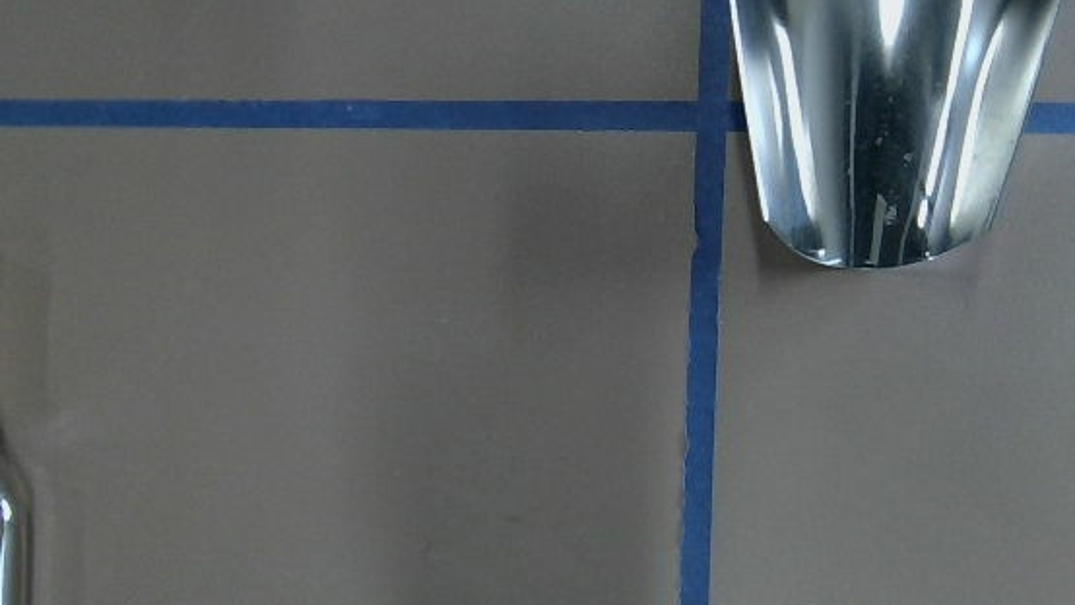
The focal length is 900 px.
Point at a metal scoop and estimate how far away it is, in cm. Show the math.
Location: (895, 45)
Opposite edges: (738, 63), (1041, 63)
Size in pixels = 1041 − 738 = 303 px
Actual size ≈ 8.9 cm
Depth = focal length × actual size ÷ size in pixels = 900 × 8.9 ÷ 303 = 26.4 cm
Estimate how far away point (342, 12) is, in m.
0.315
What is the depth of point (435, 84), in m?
0.311
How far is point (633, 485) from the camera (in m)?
0.303
